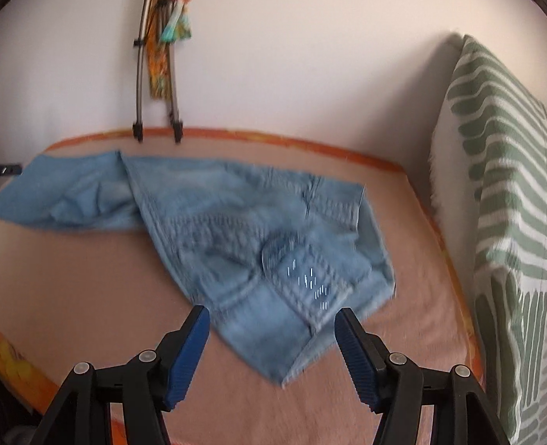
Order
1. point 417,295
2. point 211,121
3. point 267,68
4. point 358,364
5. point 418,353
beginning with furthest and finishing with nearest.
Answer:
1. point 211,121
2. point 267,68
3. point 417,295
4. point 418,353
5. point 358,364

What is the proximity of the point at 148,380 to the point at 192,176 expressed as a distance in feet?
1.14

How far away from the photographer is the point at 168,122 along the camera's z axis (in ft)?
1.86

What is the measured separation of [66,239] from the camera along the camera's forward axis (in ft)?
0.84

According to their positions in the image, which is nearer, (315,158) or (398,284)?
(398,284)

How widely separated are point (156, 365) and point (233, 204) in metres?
0.27

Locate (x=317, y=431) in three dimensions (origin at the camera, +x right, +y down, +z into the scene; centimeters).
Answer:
(4.0, 18.4, 15.2)

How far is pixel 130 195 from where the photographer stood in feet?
1.05

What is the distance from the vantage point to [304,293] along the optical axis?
0.22 metres

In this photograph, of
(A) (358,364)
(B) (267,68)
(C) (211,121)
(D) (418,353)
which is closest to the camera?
(A) (358,364)

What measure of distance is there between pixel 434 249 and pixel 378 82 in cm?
39.0

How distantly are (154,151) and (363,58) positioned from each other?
1.649 feet

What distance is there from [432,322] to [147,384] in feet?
1.05

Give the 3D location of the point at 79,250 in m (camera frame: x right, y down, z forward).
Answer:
(-0.266, 0.031, 0.250)

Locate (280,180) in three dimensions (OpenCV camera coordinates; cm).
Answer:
(1.1, -6.6, 37.8)

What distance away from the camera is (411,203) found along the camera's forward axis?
429 mm

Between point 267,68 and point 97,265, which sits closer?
point 97,265

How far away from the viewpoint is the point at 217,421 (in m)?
0.15

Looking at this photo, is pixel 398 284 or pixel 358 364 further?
pixel 398 284

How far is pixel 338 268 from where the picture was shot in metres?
0.25

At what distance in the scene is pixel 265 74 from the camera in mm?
482

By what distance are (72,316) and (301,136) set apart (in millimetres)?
586

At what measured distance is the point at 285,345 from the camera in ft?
0.66
